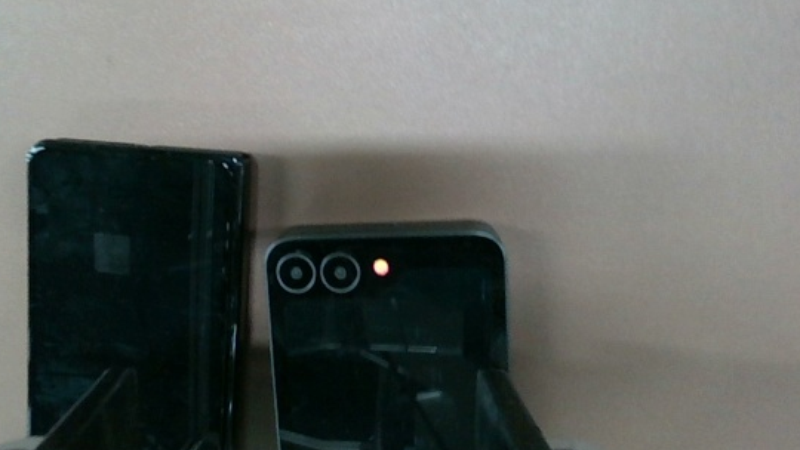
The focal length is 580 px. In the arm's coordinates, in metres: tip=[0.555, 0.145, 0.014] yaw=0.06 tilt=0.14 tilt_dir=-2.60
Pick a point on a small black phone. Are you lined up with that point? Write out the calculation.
Small black phone: at (384, 360)
Going straight down, the gripper lands at: (311, 372)
Error right in the image ≈ 0.021 m
Error up in the image ≈ 0.005 m
Image right, in the arm's axes = (cos(yaw), sin(yaw)) = (cos(0.06), sin(0.06)) = (0.998, 0.060)
Image up, in the arm's axes = (-sin(yaw), cos(yaw)) = (-0.060, 0.998)
Move = error right × image right + error up × image up = 0.021 × (0.998, 0.060) + 0.005 × (-0.060, 0.998) = (0.021, 0.006) m
Target = tip + move = (0.555, 0.145) + (0.021, 0.006) = (0.576, 0.151) m
Distance to move = √(0.021² + 0.006²) = 0.022 m
Lined up (within 0.02 m)? 0.022 ≥ 0.02, so no
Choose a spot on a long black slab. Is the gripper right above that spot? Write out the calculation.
Long black slab: at (132, 307)
Going straight down, the gripper lands at: (311, 372)
Error right in the image ≈ -0.058 m
Error up in the image ≈ 0.017 m
Image right, in the arm's axes = (cos(yaw), sin(yaw)) = (cos(0.06), sin(0.06)) = (0.998, 0.060)
Image up, in the arm's axes = (-sin(yaw), cos(yaw)) = (-0.060, 0.998)
Move = error right × image right + error up × image up = -0.058 × (0.998, 0.060) + 0.017 × (-0.060, 0.998) = (-0.059, 0.013) m
Target = tip + move = (0.555, 0.145) + (-0.059, 0.013) = (0.496, 0.158) m
Distance to move = √((-0.059)² + 0.013²) = 0.060 m
Lined up (within 0.02 m)? 0.060 ≥ 0.02, so no
